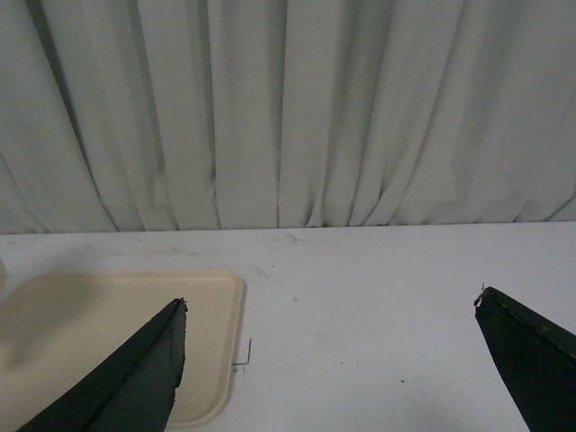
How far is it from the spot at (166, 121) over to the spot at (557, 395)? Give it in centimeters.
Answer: Roughly 50.3 centimeters.
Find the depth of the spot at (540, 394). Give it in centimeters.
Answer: 7.8 centimeters, roughly.
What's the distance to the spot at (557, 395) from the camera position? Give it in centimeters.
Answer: It's about 7.3 centimeters away.
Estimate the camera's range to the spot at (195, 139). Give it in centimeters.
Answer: It's 51.1 centimeters away.
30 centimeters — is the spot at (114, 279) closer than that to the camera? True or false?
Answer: False
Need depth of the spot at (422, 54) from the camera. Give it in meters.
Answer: Maybe 0.451 meters.
